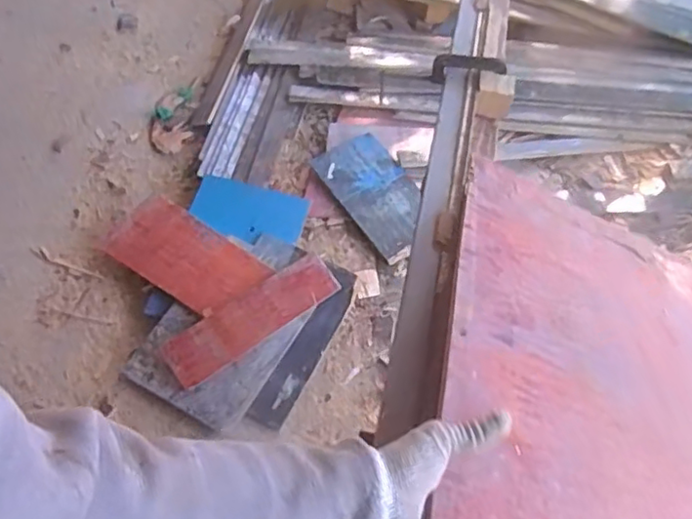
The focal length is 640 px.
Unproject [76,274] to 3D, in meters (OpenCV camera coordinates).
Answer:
(-0.734, 0.041, 1.783)

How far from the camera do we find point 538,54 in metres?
2.229

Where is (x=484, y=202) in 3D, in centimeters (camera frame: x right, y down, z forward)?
(20.2, -8.3, 92.0)

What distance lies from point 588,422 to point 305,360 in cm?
106.1

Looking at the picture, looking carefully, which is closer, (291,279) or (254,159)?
(291,279)

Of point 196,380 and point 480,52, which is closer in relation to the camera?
point 480,52

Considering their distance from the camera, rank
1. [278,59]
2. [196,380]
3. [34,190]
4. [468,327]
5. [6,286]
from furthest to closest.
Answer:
[278,59], [34,190], [6,286], [196,380], [468,327]

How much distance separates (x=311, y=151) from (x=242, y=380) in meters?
0.831

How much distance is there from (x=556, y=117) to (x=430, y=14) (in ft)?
2.022

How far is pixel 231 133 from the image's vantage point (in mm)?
2061

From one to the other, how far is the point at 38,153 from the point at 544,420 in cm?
184.4

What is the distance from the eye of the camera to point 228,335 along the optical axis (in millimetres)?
1617

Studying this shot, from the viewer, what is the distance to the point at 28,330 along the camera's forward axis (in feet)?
5.573

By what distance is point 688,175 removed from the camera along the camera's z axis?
6.428 feet

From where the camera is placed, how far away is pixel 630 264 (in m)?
0.975

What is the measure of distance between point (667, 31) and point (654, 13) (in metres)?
0.091

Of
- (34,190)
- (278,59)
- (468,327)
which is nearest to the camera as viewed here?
(468,327)

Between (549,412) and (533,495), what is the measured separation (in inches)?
4.37

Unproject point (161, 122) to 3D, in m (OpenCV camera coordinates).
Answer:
(-0.600, -0.447, 2.114)

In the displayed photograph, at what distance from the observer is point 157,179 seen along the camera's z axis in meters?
2.017

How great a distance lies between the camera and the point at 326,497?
448mm

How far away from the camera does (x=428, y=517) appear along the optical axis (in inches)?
19.31
